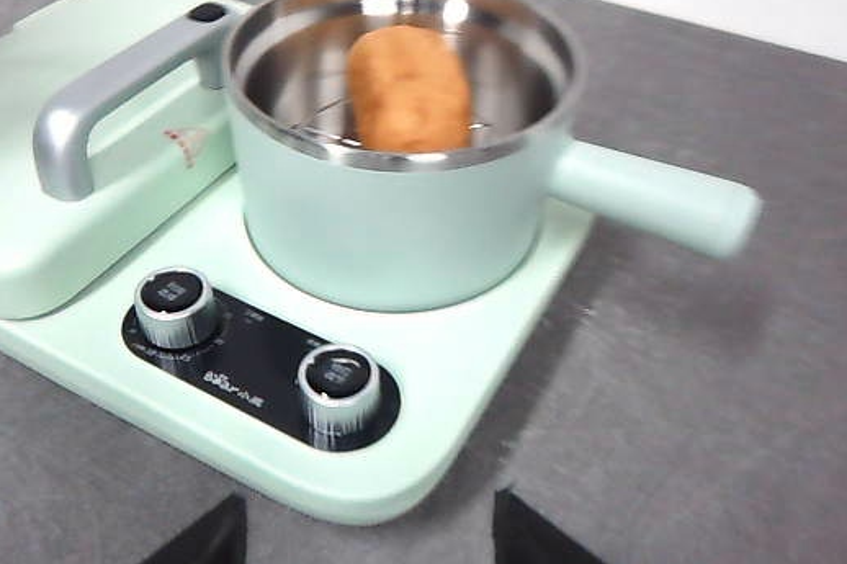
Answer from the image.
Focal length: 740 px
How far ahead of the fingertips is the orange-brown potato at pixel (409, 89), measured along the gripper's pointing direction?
Roughly 0.232 m

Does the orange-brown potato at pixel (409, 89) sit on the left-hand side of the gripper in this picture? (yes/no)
No

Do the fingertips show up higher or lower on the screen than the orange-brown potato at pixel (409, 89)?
Lower

